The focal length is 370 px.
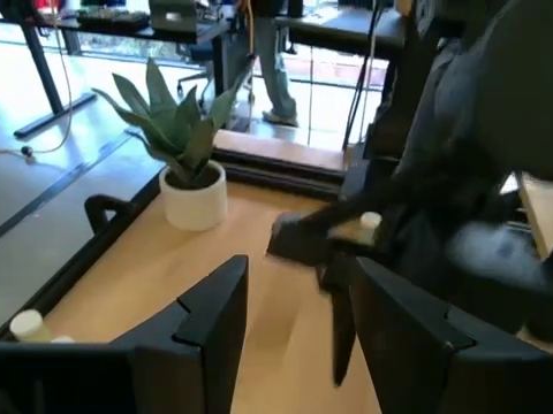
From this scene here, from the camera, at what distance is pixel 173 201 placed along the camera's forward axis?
21.64 inches

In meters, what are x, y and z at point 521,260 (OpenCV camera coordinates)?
(0.109, 0.024, 0.167)

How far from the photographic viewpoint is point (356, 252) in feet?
0.735

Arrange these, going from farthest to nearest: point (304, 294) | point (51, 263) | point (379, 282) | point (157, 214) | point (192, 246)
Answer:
point (51, 263)
point (157, 214)
point (192, 246)
point (304, 294)
point (379, 282)

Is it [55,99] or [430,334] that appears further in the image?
[55,99]

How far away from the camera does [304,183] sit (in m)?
0.666

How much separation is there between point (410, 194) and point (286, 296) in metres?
0.308

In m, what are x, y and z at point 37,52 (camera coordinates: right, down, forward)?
(-1.581, -1.024, 2.410)

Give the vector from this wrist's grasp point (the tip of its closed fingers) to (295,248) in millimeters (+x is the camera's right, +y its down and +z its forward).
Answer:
(3, 4, 100)

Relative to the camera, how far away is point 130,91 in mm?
502

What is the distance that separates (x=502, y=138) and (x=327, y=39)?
0.984 m

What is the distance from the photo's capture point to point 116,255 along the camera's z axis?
1.740 feet

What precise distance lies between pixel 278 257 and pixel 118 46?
13.029 ft

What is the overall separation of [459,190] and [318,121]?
8.602 feet

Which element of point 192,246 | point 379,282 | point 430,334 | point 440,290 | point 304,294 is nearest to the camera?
point 430,334

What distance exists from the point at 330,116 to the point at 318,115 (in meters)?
0.087

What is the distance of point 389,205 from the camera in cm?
21.4

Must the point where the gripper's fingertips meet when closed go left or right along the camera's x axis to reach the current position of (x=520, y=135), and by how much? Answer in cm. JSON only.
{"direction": "right", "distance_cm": 7.9}

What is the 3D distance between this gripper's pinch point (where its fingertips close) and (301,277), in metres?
0.406

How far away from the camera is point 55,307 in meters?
0.455

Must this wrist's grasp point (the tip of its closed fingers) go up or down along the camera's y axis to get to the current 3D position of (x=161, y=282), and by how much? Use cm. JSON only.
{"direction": "down", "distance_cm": 8.1}

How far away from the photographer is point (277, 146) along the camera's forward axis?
2.507ft

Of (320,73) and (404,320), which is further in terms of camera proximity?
(320,73)

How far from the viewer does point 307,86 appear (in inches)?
124.45

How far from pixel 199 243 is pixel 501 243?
440mm

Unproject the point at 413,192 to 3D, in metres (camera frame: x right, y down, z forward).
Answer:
(0.075, -0.008, 0.207)

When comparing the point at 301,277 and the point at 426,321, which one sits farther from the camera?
the point at 301,277
